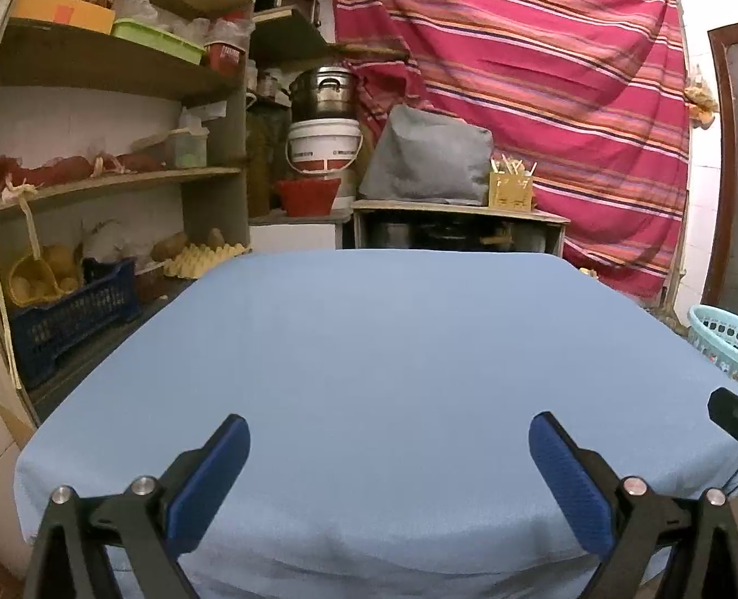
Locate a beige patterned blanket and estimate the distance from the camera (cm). I can't tell, because I don't see any beige patterned blanket.
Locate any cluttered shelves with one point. column 111, row 179
